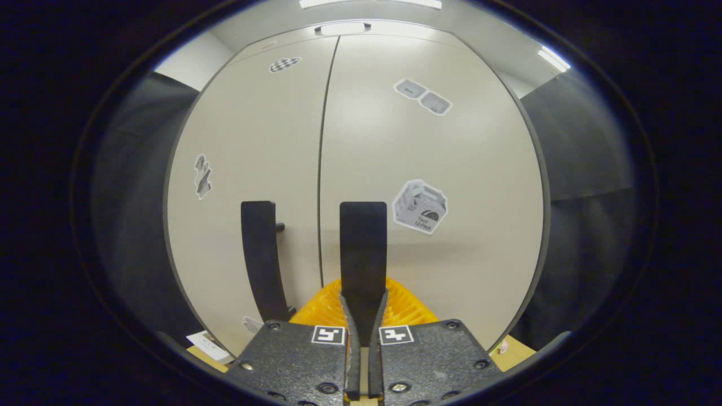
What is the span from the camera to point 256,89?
15.7 centimetres

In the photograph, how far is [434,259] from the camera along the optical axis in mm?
146

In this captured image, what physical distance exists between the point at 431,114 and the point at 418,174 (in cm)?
7.6

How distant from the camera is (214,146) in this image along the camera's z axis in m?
0.152

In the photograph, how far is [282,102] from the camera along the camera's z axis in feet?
0.509

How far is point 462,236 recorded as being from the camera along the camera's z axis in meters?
0.146

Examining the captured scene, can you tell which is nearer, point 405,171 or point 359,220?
point 359,220

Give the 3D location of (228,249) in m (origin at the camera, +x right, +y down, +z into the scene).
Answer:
(-0.142, 0.051, 0.150)

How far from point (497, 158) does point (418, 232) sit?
12.6 cm

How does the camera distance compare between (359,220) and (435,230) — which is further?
(435,230)

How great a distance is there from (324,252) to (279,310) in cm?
7.2

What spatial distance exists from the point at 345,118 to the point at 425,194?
0.358 ft

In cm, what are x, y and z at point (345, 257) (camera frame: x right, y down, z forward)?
(-1.0, 3.5, 10.7)

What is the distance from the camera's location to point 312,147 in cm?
15.2

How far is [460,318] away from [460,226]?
123mm

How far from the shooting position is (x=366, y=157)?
0.150 meters

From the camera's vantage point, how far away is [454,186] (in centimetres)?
14.7

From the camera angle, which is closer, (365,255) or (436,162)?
(365,255)

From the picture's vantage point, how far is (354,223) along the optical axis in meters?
0.107

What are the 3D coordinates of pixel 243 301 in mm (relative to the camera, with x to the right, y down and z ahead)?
(-139, 125, 151)
